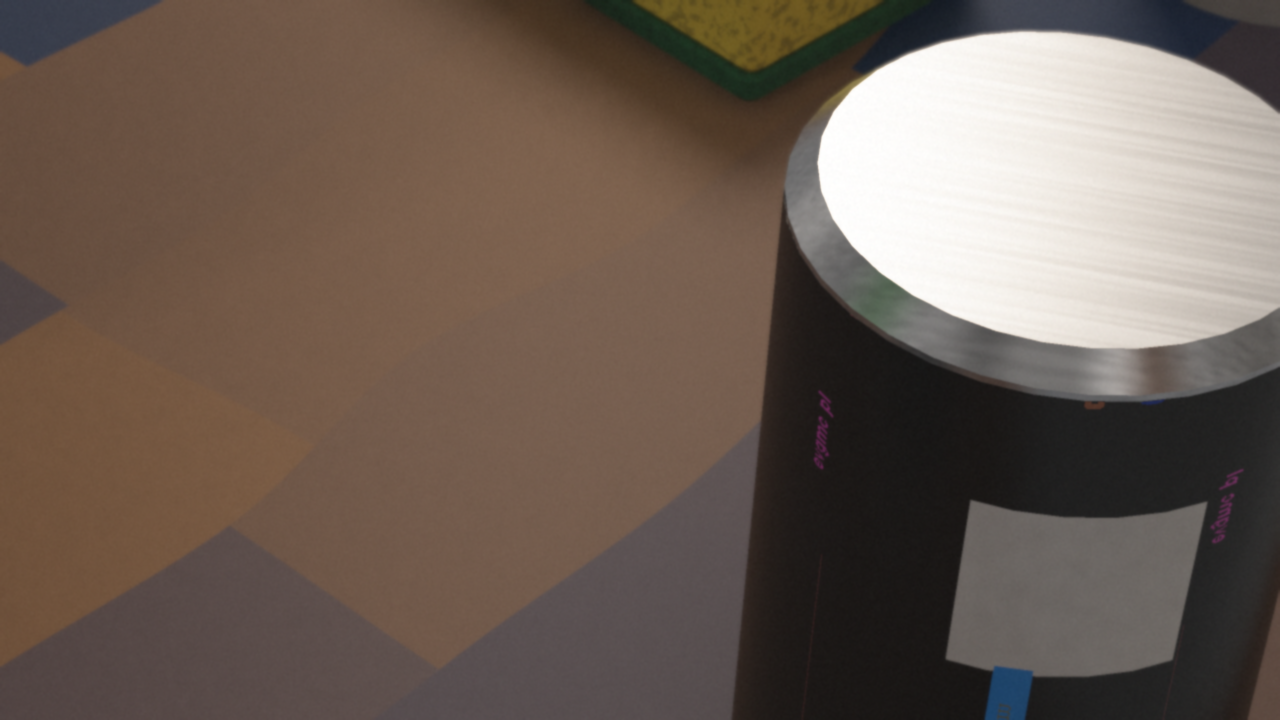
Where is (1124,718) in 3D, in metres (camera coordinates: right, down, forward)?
(0.064, 0.047, 0.434)

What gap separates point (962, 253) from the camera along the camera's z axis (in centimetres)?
40.8

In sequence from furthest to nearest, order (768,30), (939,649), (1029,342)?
(768,30), (939,649), (1029,342)

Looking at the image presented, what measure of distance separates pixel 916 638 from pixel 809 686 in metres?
0.025

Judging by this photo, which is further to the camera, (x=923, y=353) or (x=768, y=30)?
(x=768, y=30)

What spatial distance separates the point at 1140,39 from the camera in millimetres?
638

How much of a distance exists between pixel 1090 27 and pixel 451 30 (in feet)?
0.408

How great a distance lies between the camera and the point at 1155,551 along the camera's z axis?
1.358ft

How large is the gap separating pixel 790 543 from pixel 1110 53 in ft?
0.258

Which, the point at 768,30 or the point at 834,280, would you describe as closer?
the point at 834,280

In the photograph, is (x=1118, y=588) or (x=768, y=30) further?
(x=768, y=30)

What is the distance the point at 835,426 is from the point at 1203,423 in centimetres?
4.7

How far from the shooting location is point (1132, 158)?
425mm

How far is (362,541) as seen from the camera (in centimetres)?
52.2

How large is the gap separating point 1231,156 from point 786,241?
0.059 m

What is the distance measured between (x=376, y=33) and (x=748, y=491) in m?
0.142

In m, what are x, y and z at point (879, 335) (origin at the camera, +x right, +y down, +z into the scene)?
(0.029, -0.003, 0.403)

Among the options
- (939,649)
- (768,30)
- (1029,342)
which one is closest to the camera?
(1029,342)

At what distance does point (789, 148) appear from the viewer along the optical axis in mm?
606

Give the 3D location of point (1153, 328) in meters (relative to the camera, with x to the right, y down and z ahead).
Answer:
(0.062, -0.004, 0.399)

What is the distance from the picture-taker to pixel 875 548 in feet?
1.389

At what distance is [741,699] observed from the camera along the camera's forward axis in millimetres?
475

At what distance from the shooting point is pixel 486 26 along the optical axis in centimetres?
63.1
